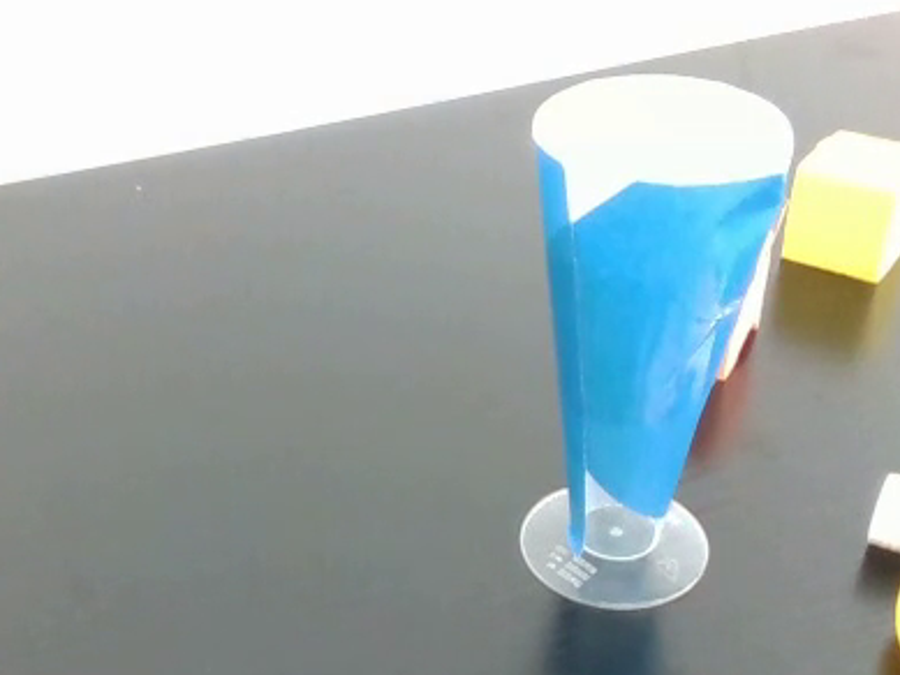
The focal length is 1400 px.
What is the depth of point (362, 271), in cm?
52.8
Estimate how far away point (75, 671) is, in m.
0.365
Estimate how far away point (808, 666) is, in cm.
36.3
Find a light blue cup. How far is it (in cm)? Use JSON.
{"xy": [662, 167], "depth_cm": 30.9}
